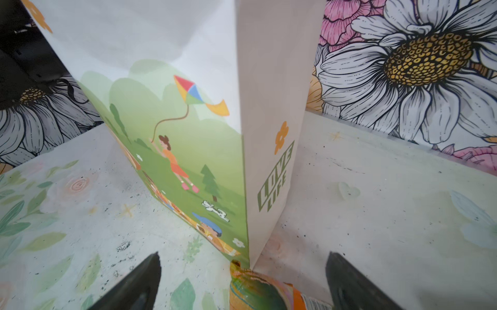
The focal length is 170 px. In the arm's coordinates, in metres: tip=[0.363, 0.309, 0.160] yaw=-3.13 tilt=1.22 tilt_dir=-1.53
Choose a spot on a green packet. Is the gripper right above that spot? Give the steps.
Green packet: at (256, 292)
Going straight down, the gripper lands at: (249, 294)
Offset right in the image ~ 0.005 m
Offset up in the image ~ 0.001 m
Image right, in the arm's axes = (cos(yaw), sin(yaw)) = (cos(-3.13), sin(-3.13)) = (-1.000, -0.012)
Image up, in the arm's axes = (-sin(yaw), cos(yaw)) = (0.012, -1.000)
Move = offset right * image right + offset up * image up = 0.005 * (-1.000, -0.012) + 0.001 * (0.012, -1.000) = (-0.005, -0.001) m
Goal = tip + move = (0.363, 0.309) + (-0.005, -0.001) = (0.358, 0.308) m
Length of the move = sqrt((-0.005)**2 + (-0.001)**2) = 0.005 m
Lined up (within 0.02 m)? 0.005 < 0.02, so yes
